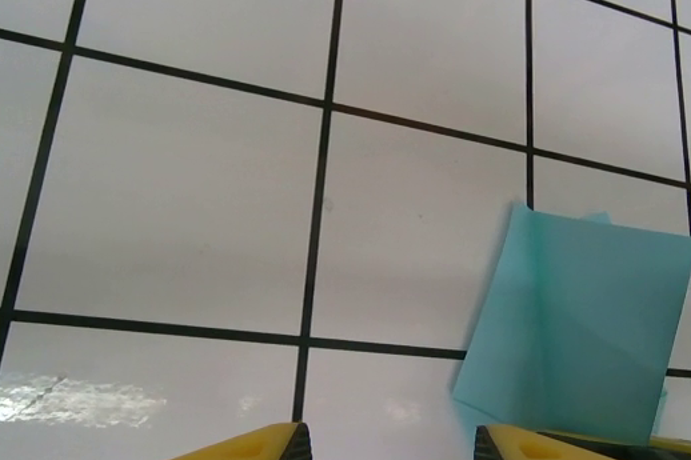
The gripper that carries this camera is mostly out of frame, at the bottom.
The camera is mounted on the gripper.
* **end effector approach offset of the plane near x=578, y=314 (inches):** 5.0
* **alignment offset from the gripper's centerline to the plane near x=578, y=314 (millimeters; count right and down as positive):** [82, 53]
